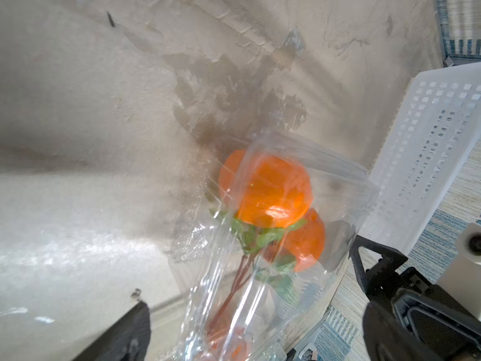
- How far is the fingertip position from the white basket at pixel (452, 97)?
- Approx. 380 mm
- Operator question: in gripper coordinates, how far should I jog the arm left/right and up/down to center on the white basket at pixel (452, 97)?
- 272 mm to the right and 57 mm up
